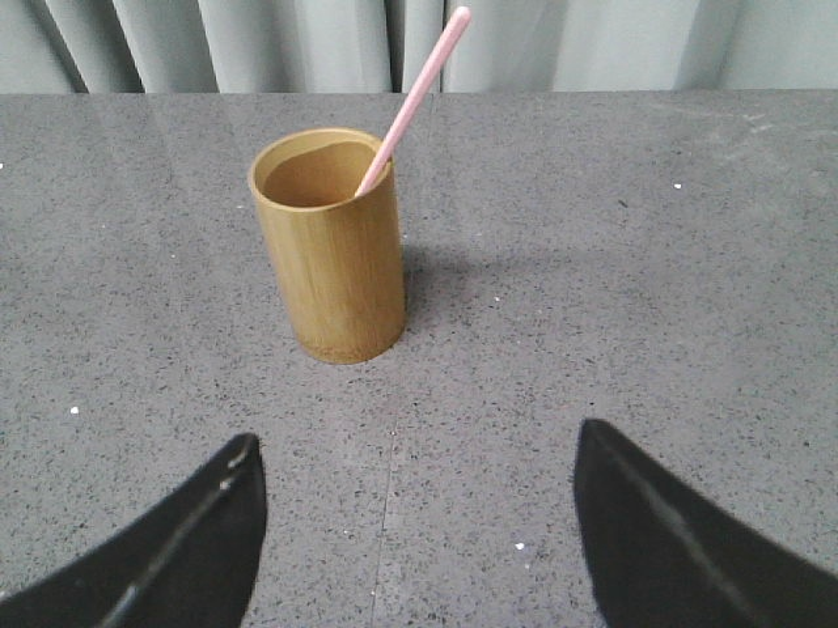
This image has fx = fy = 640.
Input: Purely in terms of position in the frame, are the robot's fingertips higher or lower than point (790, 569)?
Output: higher
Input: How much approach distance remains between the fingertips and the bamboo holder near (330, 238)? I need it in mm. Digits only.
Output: 236
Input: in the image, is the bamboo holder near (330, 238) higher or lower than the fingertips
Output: higher
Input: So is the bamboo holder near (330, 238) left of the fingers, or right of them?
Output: left
